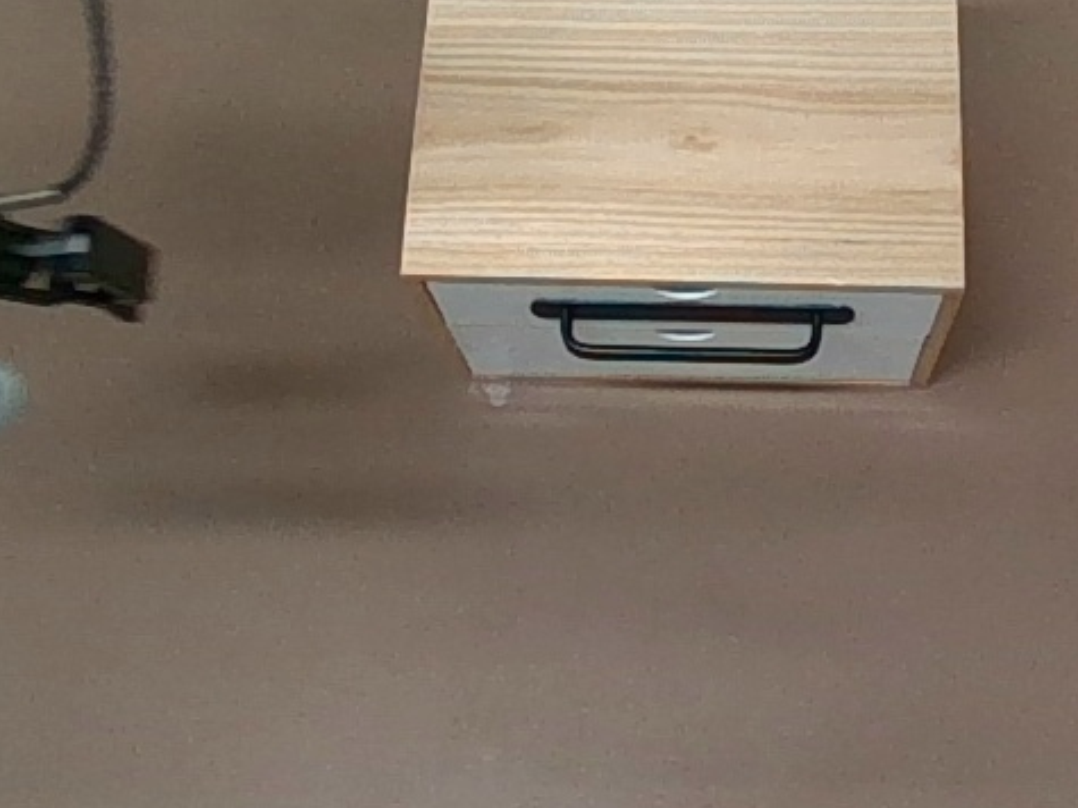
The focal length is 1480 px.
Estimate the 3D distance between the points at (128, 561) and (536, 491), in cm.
29.7
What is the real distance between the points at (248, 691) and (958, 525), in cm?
51.8
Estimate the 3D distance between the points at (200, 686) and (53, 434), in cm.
22.6
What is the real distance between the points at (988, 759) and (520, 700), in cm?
32.7
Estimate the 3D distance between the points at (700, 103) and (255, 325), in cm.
40.9
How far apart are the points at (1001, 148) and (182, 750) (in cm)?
75.5
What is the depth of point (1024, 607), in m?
1.057
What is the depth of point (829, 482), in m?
1.088
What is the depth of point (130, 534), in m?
1.073
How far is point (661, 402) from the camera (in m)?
1.108
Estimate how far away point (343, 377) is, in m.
1.115
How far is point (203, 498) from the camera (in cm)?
108.6
